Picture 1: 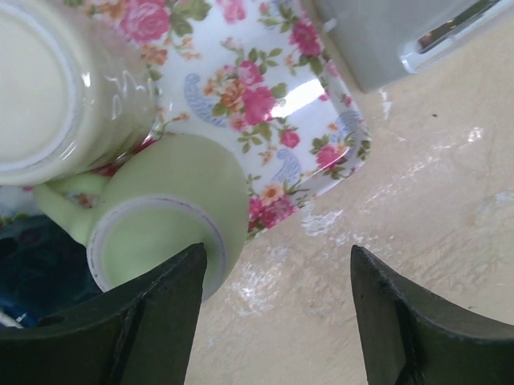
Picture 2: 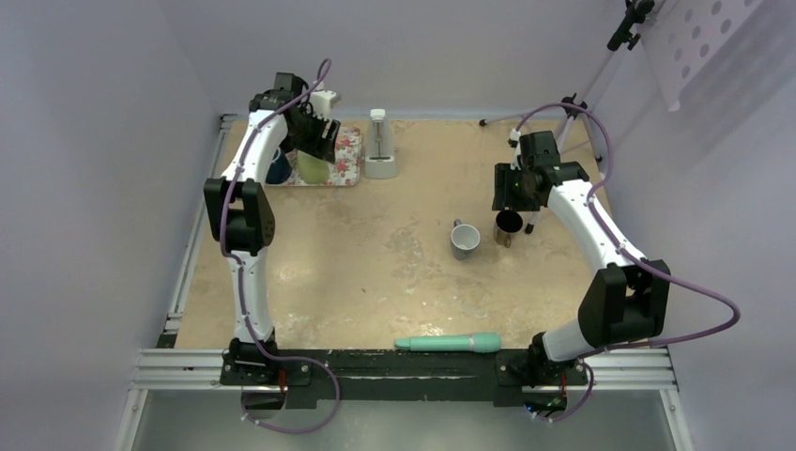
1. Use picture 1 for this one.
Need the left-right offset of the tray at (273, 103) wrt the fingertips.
Probably 0.8 cm to the left.
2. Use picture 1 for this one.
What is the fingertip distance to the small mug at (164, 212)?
It measures 5.2 cm.
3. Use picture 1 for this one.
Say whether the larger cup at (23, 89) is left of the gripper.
Yep.
